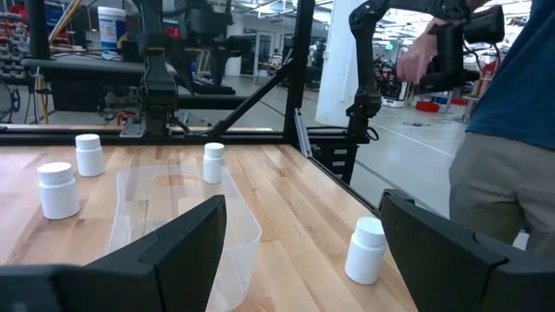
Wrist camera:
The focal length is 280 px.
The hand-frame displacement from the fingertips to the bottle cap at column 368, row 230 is 0.08 metres to the right, 0.11 metres down and 0.14 metres forward.
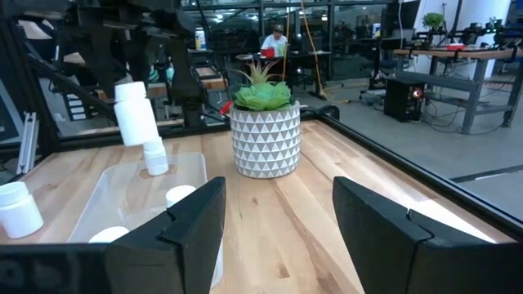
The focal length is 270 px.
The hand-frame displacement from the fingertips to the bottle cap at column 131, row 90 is 0.15 metres to the left, 0.01 metres up and 0.20 metres forward.
